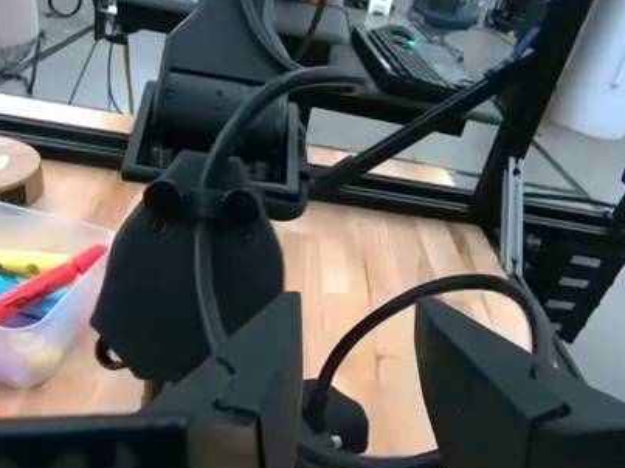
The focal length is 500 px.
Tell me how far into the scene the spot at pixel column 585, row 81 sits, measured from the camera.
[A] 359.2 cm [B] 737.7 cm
[A] 359.2 cm

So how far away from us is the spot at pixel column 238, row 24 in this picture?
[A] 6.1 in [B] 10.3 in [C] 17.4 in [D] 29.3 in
[B] 10.3 in

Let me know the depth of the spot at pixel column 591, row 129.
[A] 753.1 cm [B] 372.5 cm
[B] 372.5 cm

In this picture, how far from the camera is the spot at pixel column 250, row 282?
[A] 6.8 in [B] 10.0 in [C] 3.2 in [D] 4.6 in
[A] 6.8 in

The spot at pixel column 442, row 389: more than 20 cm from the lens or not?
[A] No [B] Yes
[A] No

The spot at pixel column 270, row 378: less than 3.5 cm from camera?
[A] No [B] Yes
[A] No

